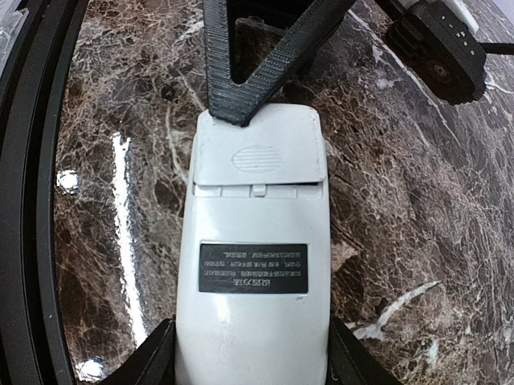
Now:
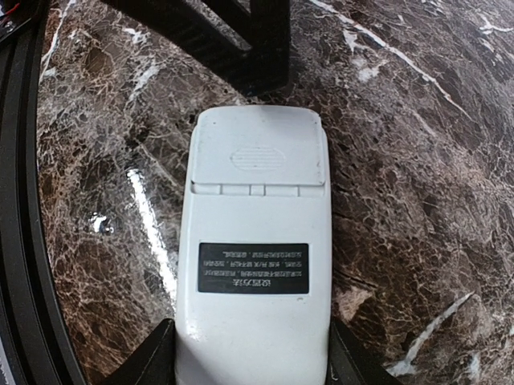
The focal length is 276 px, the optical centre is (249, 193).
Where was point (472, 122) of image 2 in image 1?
[460, 148]
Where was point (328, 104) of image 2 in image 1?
[349, 94]
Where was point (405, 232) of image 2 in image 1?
[392, 210]
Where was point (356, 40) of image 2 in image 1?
[381, 56]
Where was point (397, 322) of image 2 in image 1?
[374, 285]
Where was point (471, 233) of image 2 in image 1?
[444, 231]
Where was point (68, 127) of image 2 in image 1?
[112, 45]
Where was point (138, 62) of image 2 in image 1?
[193, 12]
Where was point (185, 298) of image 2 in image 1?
moved
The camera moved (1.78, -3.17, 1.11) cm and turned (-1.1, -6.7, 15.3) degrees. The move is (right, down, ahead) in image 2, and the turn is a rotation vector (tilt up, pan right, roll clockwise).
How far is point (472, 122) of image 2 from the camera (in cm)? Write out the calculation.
Match in image 1: (460, 148)
Lens distortion: too large to triangulate
Depth by eye ≈ 12.0 cm
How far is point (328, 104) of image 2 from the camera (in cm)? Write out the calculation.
Match in image 1: (349, 94)
Lens distortion: too large to triangulate
Depth by eye ≈ 12.7 cm
